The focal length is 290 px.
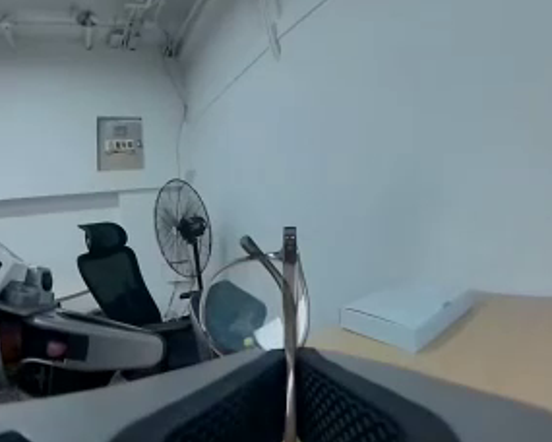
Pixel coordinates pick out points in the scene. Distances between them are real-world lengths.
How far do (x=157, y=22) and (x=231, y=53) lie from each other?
1.159 meters

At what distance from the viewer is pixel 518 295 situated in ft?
2.370

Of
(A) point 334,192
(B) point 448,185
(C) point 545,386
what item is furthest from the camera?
(A) point 334,192

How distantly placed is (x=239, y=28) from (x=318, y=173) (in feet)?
4.514

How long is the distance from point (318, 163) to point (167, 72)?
246.6cm

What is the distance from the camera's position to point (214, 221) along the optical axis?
2.599m

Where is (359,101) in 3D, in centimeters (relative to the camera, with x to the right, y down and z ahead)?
(35.4, -51.1, 115.9)

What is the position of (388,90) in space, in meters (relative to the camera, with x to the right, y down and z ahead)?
(0.438, -0.513, 1.031)

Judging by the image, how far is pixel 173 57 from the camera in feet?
9.679

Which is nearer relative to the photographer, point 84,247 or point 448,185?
point 448,185

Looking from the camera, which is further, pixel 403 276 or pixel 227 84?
pixel 227 84

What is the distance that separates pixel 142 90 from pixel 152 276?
6.395 ft

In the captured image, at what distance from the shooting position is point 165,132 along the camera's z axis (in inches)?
116.18

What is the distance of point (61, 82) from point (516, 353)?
3612 mm

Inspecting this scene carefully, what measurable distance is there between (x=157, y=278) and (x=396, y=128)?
2.700 m

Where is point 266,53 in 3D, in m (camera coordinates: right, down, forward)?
(-0.071, -1.052, 1.674)

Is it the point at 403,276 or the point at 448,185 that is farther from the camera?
the point at 403,276

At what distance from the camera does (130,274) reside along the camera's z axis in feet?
5.077

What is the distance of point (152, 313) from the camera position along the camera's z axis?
1553 millimetres

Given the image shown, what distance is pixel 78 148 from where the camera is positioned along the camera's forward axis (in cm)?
249.5

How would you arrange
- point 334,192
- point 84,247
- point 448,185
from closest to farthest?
point 448,185
point 334,192
point 84,247

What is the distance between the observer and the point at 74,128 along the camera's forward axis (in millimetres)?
2468

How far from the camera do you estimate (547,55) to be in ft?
1.811
